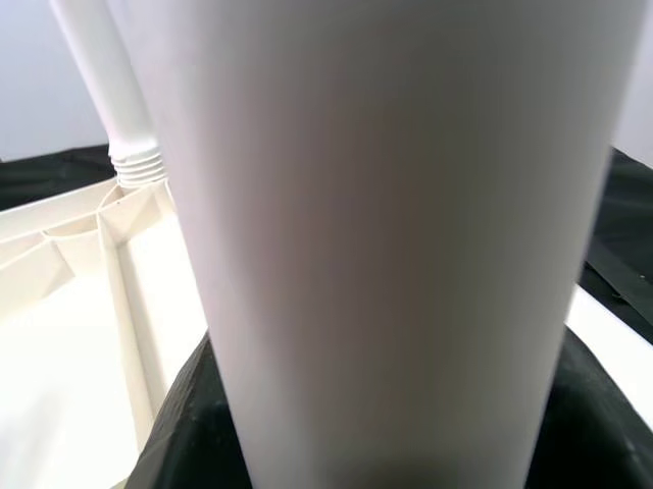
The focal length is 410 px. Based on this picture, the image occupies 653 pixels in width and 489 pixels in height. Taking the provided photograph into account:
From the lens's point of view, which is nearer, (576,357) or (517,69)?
(517,69)

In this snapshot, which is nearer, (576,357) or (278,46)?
(278,46)

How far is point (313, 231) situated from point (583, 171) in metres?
0.032

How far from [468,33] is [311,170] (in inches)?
0.77

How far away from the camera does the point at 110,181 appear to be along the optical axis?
35.8 cm

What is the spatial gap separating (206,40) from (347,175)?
0.019m

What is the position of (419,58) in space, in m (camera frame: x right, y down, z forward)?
(0.009, -0.017, 0.039)

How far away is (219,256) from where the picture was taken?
5.2cm

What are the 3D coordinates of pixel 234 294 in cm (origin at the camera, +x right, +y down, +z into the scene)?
(-1.2, 0.7, 5.4)

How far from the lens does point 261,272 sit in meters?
0.050

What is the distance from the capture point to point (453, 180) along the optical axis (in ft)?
0.142

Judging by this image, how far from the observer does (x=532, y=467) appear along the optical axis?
6.4cm

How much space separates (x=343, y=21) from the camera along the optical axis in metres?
0.038

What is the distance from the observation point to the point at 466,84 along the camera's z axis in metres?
0.040

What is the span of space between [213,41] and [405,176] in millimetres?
23

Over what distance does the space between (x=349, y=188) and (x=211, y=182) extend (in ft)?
0.054

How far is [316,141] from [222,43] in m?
0.013

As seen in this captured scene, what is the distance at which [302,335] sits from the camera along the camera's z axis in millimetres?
52

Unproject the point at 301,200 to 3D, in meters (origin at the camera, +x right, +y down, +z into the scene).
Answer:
(-0.003, -0.004, 0.045)

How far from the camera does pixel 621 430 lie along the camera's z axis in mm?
56
